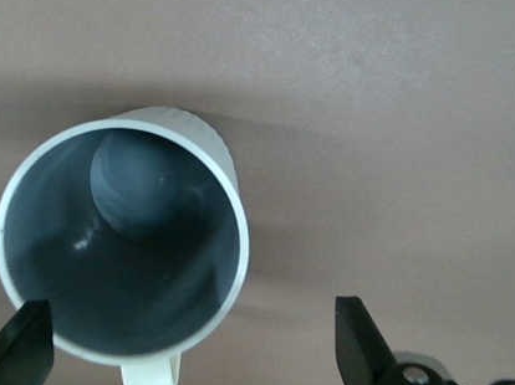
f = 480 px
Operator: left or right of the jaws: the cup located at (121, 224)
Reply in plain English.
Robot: Left, no doubt.
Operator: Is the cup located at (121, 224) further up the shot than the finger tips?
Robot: Yes.
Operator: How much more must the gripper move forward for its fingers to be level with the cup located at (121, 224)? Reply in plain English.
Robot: 8.4 cm more.
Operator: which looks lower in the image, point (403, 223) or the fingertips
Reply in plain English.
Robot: In the image, the fingertips appear lower than point (403, 223).
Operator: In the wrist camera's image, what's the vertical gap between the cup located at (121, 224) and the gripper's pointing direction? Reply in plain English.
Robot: Approximately 0.3 cm up.
